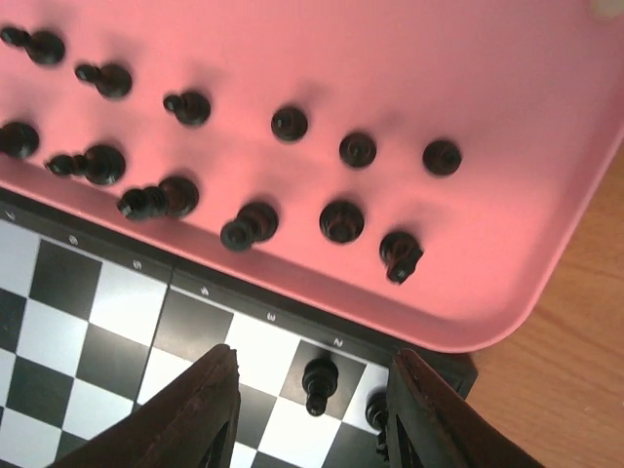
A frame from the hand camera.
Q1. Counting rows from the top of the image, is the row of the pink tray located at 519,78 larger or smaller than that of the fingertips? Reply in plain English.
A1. The row number is smaller for the pink tray located at 519,78.

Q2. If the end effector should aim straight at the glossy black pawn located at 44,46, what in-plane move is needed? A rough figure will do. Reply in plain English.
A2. 117 millimetres to the left and 74 millimetres up in the end effector's frame.

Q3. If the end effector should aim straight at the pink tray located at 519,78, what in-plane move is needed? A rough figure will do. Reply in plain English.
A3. 81 millimetres to the right and 62 millimetres up in the end effector's frame.

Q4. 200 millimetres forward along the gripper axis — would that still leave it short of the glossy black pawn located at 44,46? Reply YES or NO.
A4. NO

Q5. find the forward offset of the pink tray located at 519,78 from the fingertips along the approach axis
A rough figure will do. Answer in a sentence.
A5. The pink tray located at 519,78 is 95 millimetres ahead.

